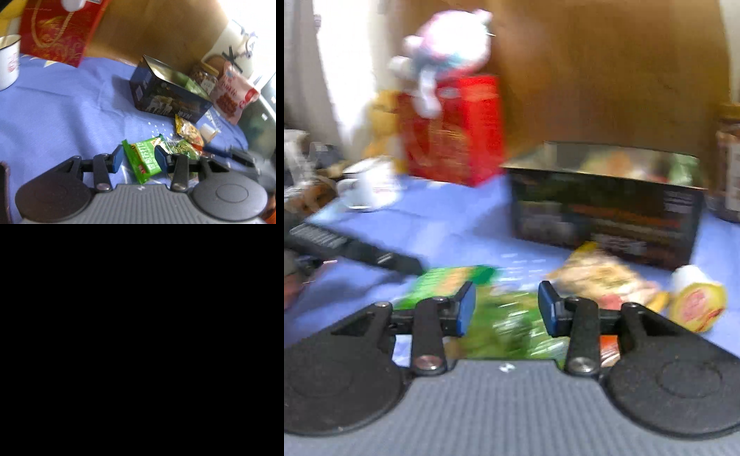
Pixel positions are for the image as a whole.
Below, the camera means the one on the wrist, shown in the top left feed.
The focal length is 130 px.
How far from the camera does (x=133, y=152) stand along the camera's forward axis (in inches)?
6.58

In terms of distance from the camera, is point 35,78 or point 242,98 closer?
point 35,78

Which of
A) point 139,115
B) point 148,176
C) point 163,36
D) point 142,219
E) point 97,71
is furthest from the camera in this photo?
point 163,36

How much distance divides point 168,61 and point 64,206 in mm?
502

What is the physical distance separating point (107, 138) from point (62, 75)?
0.171m

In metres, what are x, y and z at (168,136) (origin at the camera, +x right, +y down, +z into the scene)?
(0.054, 0.037, 0.256)

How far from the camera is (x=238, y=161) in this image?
169 millimetres

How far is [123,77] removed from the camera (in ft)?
1.054

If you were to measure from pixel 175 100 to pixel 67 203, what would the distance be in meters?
0.264

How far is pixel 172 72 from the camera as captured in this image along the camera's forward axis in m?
0.354

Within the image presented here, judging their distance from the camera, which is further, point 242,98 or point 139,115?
point 242,98

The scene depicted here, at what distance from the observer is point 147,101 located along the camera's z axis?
0.259 metres

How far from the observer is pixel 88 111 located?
0.649 ft

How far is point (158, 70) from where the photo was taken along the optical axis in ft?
1.103

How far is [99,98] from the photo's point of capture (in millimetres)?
233

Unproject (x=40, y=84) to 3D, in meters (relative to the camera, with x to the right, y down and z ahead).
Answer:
(-0.189, -0.063, 0.179)

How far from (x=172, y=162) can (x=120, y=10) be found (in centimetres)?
41.1

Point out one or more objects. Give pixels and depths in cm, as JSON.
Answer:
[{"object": "red gift bag", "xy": [57, 32], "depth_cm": 19.6}, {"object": "wooden panel", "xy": [155, 31], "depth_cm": 34.8}, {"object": "flat green packet", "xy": [145, 158], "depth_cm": 16.0}, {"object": "open dark box", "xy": [165, 96], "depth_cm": 25.8}]
